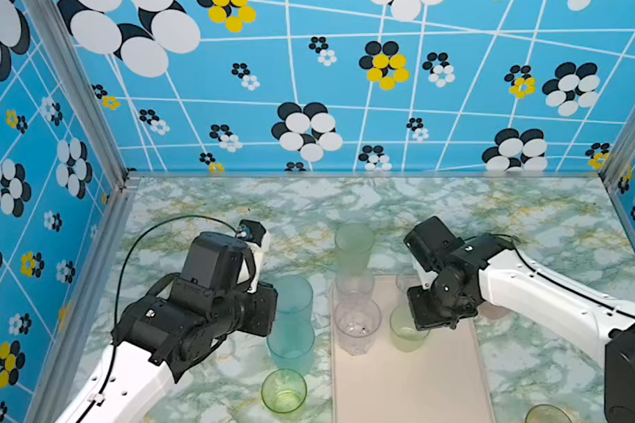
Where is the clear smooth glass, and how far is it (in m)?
(357, 319), 0.957 m
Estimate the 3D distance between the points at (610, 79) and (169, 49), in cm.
90.9
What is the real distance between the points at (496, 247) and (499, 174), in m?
0.664
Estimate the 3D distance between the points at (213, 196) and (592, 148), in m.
0.901
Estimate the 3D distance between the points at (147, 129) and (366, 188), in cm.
52.4
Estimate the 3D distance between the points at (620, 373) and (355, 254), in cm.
57.7
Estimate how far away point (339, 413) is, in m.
0.867
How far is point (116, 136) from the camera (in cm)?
118.4
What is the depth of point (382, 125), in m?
1.172
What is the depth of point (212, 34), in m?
0.995
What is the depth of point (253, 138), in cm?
119.8
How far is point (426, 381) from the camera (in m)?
0.912
